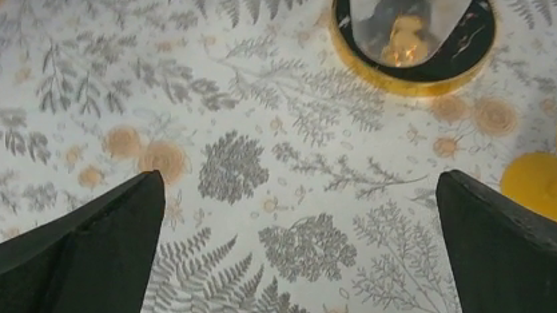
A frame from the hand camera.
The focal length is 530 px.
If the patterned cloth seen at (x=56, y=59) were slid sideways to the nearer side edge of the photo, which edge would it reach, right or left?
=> left
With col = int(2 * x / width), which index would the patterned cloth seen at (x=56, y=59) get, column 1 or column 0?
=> column 0
